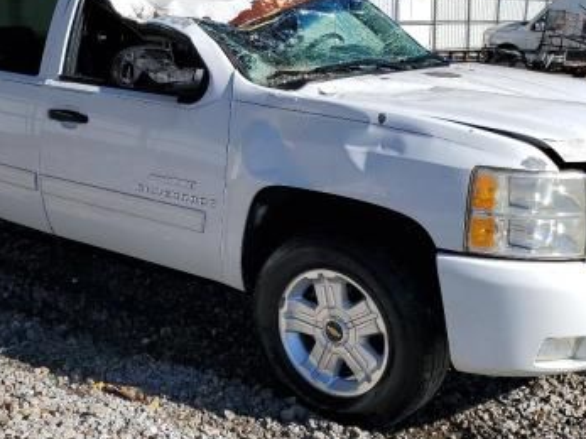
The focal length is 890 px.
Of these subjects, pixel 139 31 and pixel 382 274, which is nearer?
pixel 382 274

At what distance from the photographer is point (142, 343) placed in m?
4.59

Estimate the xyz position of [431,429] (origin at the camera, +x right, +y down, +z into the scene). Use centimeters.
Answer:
(57, 87, 384)

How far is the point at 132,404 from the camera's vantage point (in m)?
3.91

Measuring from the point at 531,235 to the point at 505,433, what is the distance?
0.95 meters

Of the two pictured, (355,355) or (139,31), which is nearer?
(355,355)

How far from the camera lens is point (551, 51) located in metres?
18.9

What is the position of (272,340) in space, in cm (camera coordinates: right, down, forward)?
(-9, 52, 390)

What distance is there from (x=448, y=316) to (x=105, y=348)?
6.16ft

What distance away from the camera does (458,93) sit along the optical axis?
13.0 feet

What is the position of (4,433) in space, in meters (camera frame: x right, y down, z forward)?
(-1.17, 0.87, 3.59)

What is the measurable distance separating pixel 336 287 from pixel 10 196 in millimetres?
2137

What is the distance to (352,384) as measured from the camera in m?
3.74

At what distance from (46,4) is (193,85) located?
54.3 inches

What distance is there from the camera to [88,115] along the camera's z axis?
14.3 ft

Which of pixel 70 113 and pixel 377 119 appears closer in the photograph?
pixel 377 119

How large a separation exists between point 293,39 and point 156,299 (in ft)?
5.68

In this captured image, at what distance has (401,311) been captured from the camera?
350cm

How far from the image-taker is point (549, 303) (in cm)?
332

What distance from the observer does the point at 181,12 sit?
4.35 m

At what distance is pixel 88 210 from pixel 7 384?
947 mm
